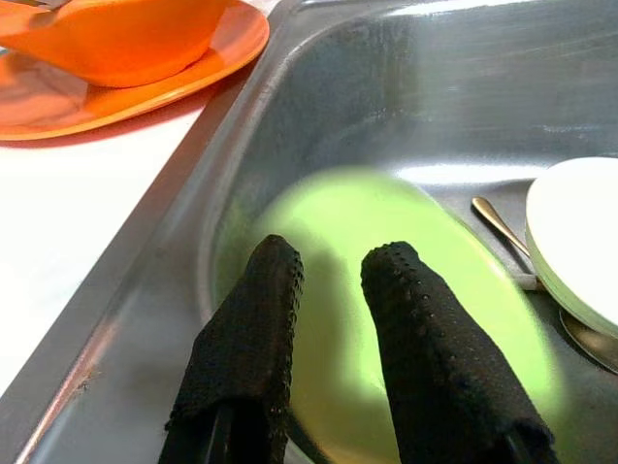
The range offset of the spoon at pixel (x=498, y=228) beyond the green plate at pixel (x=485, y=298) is 0.116 m.
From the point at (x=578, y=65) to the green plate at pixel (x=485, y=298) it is 0.227 m.
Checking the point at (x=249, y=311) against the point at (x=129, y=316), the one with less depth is the point at (x=249, y=311).
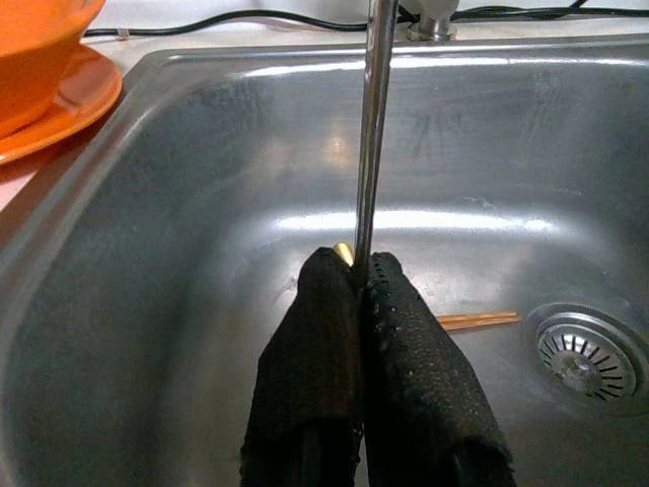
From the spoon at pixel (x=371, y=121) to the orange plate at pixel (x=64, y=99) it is 0.269 m.
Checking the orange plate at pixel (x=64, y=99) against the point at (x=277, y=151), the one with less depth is the orange plate at pixel (x=64, y=99).
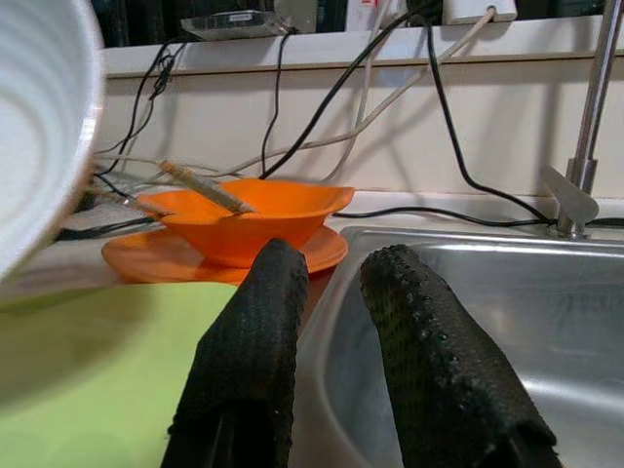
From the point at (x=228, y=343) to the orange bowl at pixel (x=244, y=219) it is 0.230 m.
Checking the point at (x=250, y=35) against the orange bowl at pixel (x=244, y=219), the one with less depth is the orange bowl at pixel (x=244, y=219).
